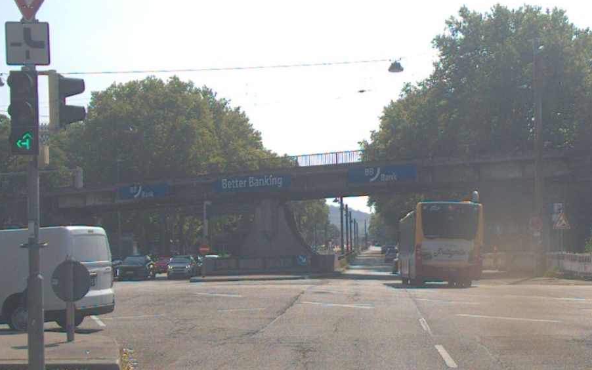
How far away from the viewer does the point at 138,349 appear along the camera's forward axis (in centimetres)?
1653

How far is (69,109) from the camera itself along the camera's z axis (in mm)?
10856

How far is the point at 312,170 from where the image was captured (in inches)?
2741

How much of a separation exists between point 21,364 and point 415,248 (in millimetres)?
26534

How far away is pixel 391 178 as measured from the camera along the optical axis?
63858 mm

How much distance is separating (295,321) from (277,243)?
49.4 m

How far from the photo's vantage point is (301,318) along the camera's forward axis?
2272cm

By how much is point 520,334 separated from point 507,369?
5.05 m

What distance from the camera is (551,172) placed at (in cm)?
5874

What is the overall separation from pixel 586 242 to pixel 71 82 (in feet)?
160

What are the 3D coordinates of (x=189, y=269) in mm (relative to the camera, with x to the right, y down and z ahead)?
(-6877, 5269, 69617)

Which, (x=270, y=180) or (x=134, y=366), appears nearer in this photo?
(x=134, y=366)

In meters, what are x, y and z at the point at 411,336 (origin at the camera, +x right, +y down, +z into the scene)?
(1.99, 2.50, 18.19)

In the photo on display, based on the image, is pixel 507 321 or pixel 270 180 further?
pixel 270 180

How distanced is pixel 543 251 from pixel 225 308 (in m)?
30.6

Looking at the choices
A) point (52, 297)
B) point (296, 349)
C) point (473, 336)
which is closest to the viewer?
point (296, 349)

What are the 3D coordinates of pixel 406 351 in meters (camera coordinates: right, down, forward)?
(1.64, 2.36, 15.59)

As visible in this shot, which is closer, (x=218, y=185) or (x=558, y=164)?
(x=558, y=164)

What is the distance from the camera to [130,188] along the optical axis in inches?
3090

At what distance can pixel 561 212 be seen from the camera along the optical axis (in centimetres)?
4874

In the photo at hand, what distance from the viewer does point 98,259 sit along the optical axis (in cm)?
2013

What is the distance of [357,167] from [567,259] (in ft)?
63.2

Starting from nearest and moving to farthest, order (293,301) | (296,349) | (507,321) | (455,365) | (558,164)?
(455,365)
(296,349)
(507,321)
(293,301)
(558,164)
